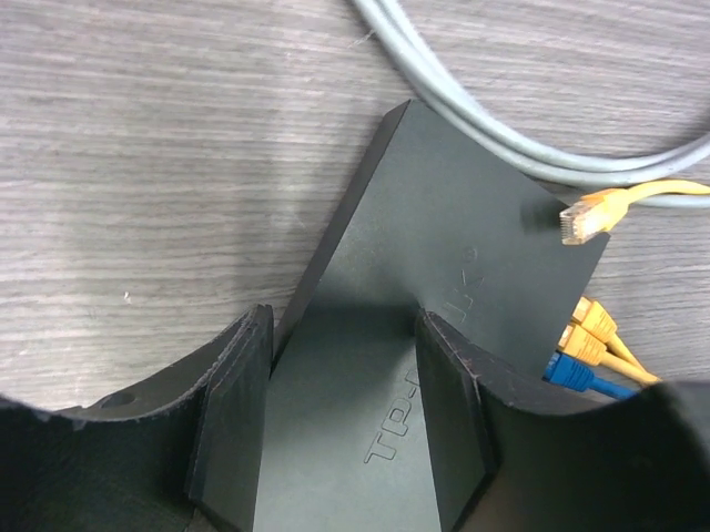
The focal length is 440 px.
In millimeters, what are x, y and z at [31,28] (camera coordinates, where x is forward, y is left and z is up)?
(133, 100, 74)

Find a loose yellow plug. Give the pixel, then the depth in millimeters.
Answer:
(588, 216), 152 millimeters

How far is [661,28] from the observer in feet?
0.646

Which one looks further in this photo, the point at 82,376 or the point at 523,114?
the point at 523,114

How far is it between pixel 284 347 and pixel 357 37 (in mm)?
115

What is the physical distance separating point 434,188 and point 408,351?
56mm

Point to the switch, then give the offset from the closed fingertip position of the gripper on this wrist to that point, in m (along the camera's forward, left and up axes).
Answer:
(444,233), offset (-0.002, -0.033, 0.030)

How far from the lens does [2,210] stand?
136mm

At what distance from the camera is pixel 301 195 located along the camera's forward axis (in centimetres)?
16.1

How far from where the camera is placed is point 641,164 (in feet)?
0.616

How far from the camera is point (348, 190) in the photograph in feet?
0.518

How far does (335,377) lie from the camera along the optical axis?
14.3 centimetres

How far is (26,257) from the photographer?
0.139 m

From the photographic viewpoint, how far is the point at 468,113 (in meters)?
0.165

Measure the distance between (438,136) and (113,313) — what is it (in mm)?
125

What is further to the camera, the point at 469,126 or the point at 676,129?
the point at 676,129

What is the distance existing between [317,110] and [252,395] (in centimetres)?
10.3

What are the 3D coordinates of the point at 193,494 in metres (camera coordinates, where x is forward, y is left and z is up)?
(0.071, 0.027, -0.037)

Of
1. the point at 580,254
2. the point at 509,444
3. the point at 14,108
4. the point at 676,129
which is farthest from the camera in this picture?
the point at 676,129
